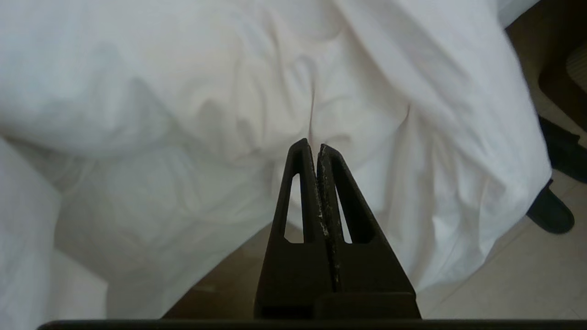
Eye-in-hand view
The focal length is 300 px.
camera-to-point at <542, 56> distance: 84 cm.
camera-to-point at <523, 43> distance: 84 cm.
camera-to-point at <549, 209> distance: 77 cm.
camera-to-point at <558, 218> distance: 77 cm.
camera-to-point at <474, 301> distance: 79 cm.
camera-to-point at <553, 187> distance: 80 cm.
estimated 3D distance, the point at <523, 43> to the point at <553, 187>: 42 cm.
